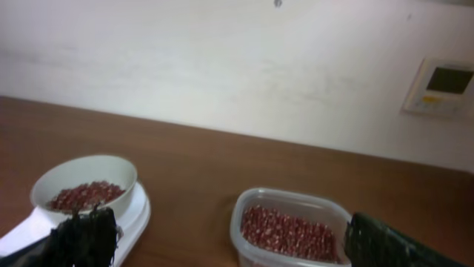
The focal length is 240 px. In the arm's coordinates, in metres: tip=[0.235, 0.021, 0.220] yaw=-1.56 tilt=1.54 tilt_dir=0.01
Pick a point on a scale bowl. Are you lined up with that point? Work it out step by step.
Scale bowl: at (85, 169)
Spot straight below the gripper: below the image
Error right in the image ~ -0.213 m
Error up in the image ~ 0.228 m
Image right, in the arm's axes = (cos(yaw), sin(yaw)) = (cos(-1.56), sin(-1.56)) = (0.011, -1.000)
Image up, in the arm's axes = (-sin(yaw), cos(yaw)) = (1.000, 0.011)
Move = error right * image right + error up * image up = -0.213 * (0.011, -1.000) + 0.228 * (1.000, 0.011) = (0.226, 0.216) m
Goal = tip + move = (0.235, 0.021) + (0.226, 0.216) = (0.461, 0.237) m
Distance to move = sqrt(0.226**2 + 0.216**2) = 0.313 m
Lined up (within 0.02 m)? 0.313 >= 0.02, so no
